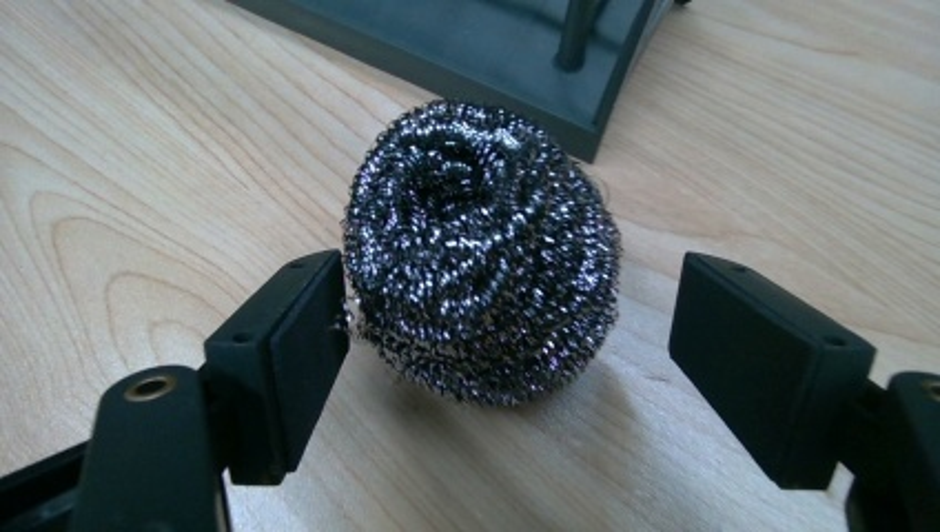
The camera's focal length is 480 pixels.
**is the round steel wool scourer thinner than 2 cm across
(Y/N)**
N.

**the depth at the round steel wool scourer? Answer in a sentence.**
The camera sees the round steel wool scourer at a depth of 7.7 cm.

